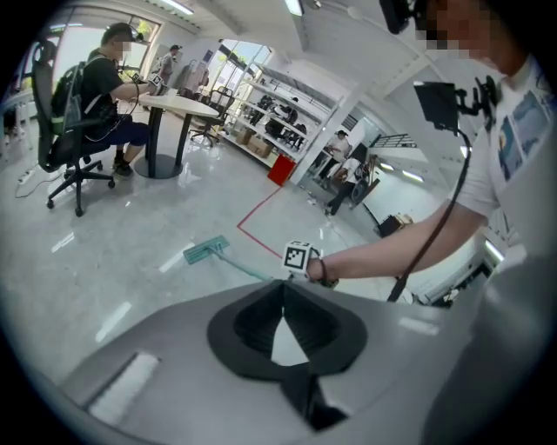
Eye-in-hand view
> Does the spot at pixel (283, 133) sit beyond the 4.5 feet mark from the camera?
yes
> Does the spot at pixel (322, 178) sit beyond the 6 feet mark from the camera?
yes
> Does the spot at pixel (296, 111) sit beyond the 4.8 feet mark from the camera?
yes
